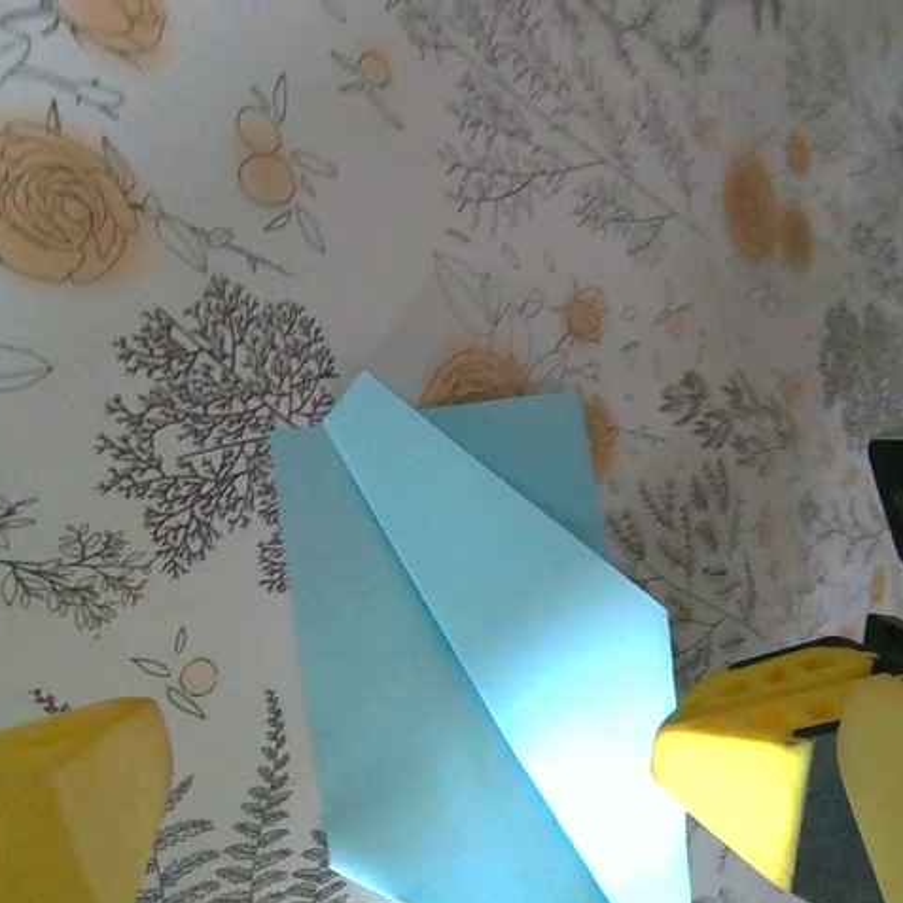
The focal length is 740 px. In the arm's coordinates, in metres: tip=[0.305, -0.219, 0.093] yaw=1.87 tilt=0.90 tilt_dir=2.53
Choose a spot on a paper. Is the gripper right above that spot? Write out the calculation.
Paper: pixel (479, 657)
Spot straight below the gripper: (233, 644)
Gap right in the picture ≈ 0.061 m
Gap up in the picture ≈ -0.012 m
Picture right, in the arm's axes = (cos(yaw), sin(yaw)) = (cos(1.87), sin(1.87)) = (-0.295, 0.956)
Picture up, in the arm's axes = (-sin(yaw), cos(yaw)) = (-0.956, -0.295)
Move = gap right × picture right + gap up × picture up = 0.061 × (-0.295, 0.956) + (-0.012) × (-0.956, -0.295) = (-0.007, 0.062) m
Goal = tip + move = (0.305, -0.219) + (-0.007, 0.062) = (0.298, -0.157) m
Length of the move = √((-0.007)² + 0.062²) = 0.062 m
Lined up (within 0.02 m)? 0.062 ≥ 0.02, so no
